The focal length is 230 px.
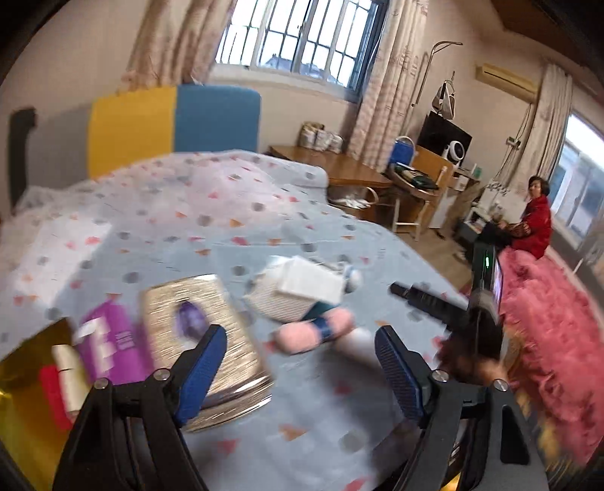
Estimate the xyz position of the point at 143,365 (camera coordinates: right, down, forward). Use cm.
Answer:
(-14.9, 9.7, 16.8)

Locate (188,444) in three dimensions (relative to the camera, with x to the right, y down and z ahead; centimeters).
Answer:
(-13.8, 22.3, 19.6)

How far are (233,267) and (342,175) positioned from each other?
77.7 centimetres

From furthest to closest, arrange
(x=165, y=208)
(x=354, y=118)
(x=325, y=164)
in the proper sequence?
(x=354, y=118) > (x=325, y=164) > (x=165, y=208)

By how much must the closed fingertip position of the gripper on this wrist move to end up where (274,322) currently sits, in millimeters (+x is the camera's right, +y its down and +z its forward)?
(-42, 64, 249)

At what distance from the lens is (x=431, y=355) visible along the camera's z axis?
380 mm

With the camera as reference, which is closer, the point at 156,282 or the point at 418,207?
the point at 156,282

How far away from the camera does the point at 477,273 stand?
196 millimetres

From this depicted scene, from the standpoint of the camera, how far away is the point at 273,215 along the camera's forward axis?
0.575m

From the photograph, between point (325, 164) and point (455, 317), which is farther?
point (325, 164)

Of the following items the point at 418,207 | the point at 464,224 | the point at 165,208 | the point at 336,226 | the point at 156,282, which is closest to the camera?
the point at 156,282

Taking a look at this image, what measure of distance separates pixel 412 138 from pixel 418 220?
787 mm

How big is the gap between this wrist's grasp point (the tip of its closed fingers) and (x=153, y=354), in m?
0.171

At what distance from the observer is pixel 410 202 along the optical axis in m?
1.909

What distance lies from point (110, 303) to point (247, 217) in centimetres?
41.9

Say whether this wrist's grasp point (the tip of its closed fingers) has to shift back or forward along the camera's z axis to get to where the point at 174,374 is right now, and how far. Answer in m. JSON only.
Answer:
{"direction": "back", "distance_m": 0.059}

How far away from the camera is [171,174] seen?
0.669 meters

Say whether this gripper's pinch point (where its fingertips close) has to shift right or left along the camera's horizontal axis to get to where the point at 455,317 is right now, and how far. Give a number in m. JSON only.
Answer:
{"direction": "right", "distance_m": 0.154}

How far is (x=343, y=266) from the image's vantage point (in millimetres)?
470

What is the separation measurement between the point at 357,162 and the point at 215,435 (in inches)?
59.71

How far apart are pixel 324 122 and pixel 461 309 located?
1.490 metres

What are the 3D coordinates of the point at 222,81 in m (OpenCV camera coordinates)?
(-0.402, -0.946, 0.878)

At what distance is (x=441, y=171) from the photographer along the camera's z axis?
1665 millimetres

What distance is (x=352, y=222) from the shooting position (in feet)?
2.361

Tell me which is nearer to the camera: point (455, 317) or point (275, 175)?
point (455, 317)

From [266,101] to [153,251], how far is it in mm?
1091

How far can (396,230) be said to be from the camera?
1.925 m
